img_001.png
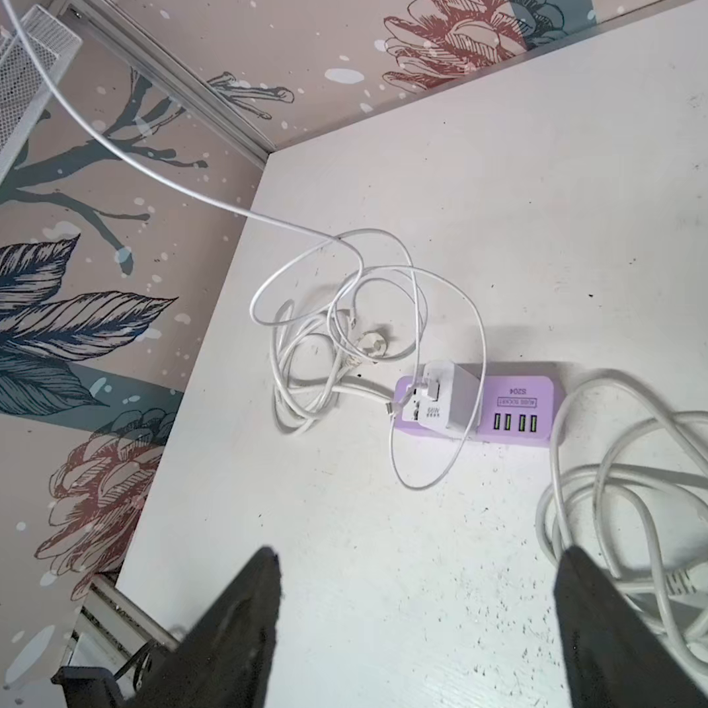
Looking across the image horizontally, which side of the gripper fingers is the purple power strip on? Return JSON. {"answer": "right"}
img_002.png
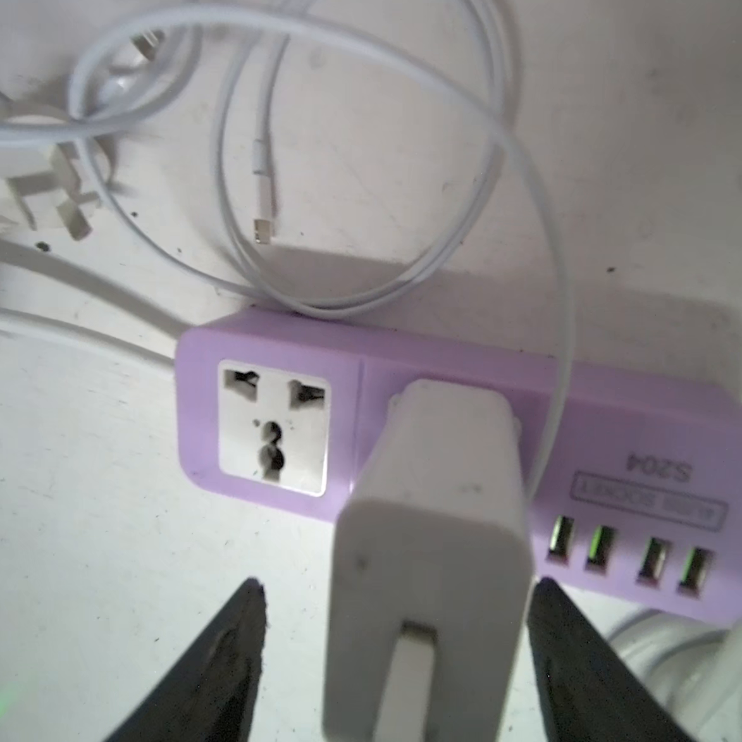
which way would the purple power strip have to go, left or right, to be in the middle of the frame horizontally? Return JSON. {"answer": "left"}
